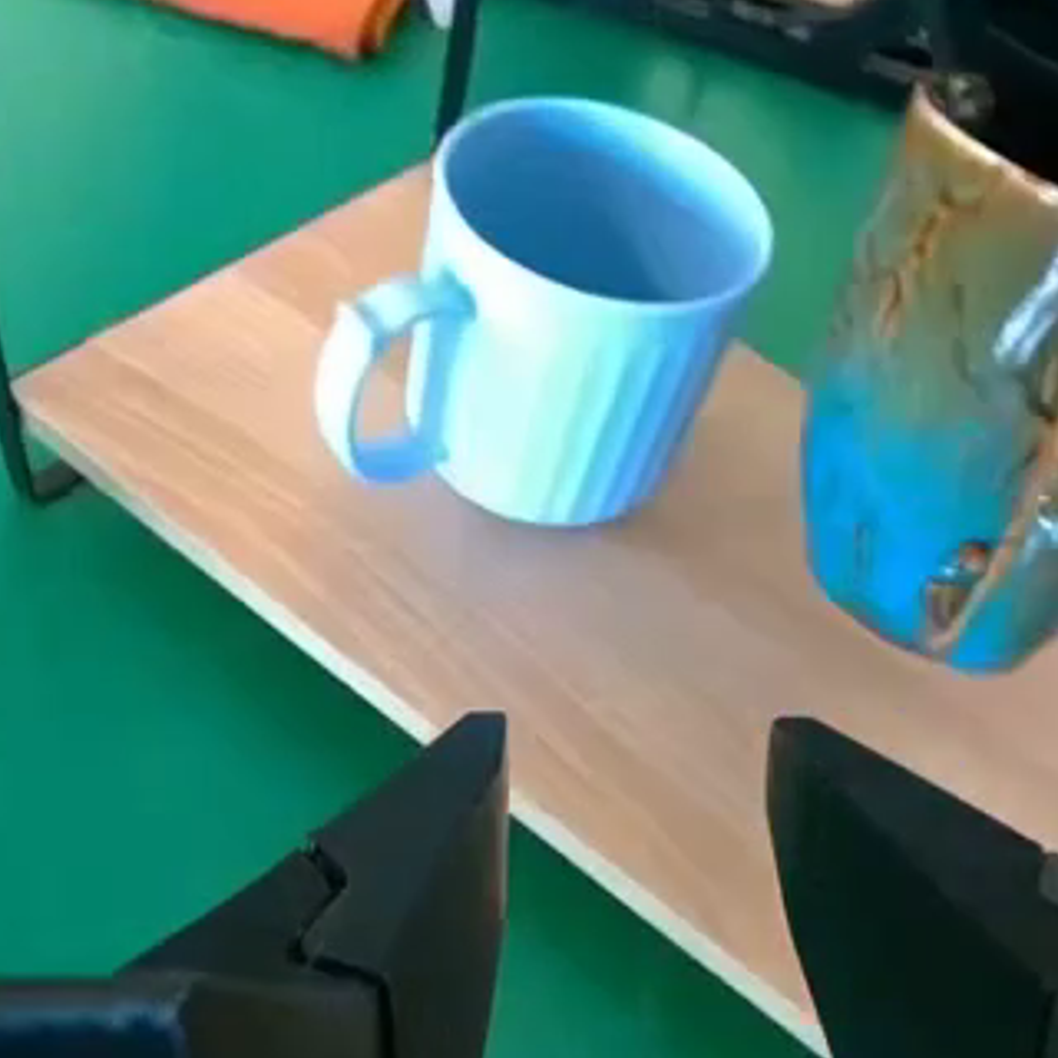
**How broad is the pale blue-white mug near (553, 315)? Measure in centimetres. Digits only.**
8.2

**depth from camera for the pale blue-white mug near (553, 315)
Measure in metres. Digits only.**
0.251

